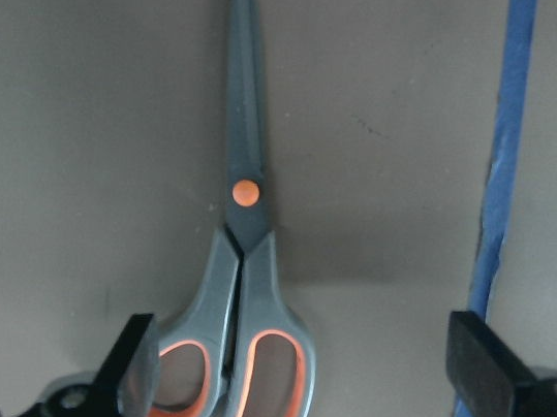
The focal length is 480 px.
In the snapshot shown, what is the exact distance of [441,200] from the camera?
18.9cm

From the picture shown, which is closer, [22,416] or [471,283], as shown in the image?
[22,416]

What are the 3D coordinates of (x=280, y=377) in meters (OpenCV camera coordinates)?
(0.001, 0.070, 0.201)

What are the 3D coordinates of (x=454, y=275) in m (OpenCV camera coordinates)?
(0.071, 0.027, 0.196)

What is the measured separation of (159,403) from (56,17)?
158 millimetres

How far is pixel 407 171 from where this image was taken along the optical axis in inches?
7.33

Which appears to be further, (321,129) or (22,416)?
(321,129)

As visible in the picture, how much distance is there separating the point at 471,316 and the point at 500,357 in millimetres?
25

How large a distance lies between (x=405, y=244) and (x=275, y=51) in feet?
0.29

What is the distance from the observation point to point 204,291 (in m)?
0.19

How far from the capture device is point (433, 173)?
0.612 ft

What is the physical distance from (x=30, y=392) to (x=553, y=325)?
0.22 m

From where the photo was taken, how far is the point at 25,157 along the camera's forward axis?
0.18 metres

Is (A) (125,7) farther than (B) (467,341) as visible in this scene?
Yes

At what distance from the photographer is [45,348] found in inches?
7.87

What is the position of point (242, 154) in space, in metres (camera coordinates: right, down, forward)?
(-0.014, -0.020, 0.180)

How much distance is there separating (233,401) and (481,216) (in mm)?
123

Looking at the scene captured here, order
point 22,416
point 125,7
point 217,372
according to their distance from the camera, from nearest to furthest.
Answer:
point 22,416 → point 125,7 → point 217,372

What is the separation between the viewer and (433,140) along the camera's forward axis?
18.4 cm

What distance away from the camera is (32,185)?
184 millimetres

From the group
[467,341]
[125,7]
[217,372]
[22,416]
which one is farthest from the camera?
[217,372]

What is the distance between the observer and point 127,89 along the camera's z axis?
177mm

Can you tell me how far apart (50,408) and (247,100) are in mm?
119
